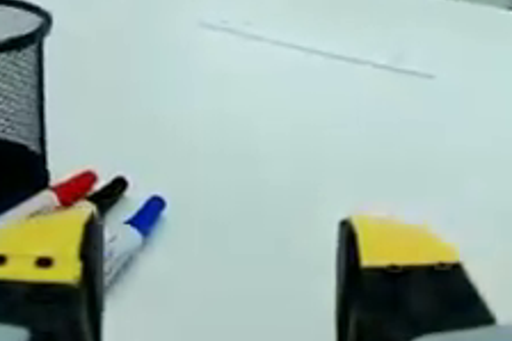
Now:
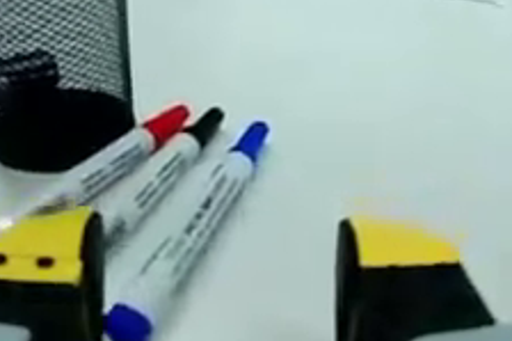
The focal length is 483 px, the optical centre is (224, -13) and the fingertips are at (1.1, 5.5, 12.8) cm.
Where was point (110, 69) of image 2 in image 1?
[29, 128]
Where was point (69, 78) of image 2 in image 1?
out of view
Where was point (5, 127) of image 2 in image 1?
out of view
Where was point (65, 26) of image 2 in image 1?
out of view
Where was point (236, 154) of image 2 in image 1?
[129, 228]
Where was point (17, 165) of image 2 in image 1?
out of view
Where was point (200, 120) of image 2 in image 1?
[103, 188]
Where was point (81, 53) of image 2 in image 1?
[4, 110]
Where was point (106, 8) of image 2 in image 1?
[26, 76]
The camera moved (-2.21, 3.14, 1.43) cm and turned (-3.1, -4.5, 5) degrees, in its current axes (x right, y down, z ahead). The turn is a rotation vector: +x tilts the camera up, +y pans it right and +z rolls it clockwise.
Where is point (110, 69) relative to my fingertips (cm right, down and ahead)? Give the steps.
In image 1: (29, 128)
Lens distortion: too large to triangulate
Estimated depth ~ 21.0 cm
Right of the camera ~ -5.1 cm
Down from the camera ~ 3.7 cm
Offset = (right, down, depth) - fingertips = (-5.1, 3.7, 21.0) - (1.1, 5.5, 12.8) = (-6.2, -1.8, 8.2) cm
Between the fingers? no
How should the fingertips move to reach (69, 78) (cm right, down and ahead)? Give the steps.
In image 1: out of view, so can't triangulate
Estimated depth ~ 19.5 cm
Right of the camera ~ -6.6 cm
Down from the camera ~ 3.9 cm
Offset = (right, down, depth) - fingertips = (-6.6, 3.9, 19.5) - (1.1, 5.5, 12.8) = (-7.7, -1.6, 6.7) cm
Between the fingers? no
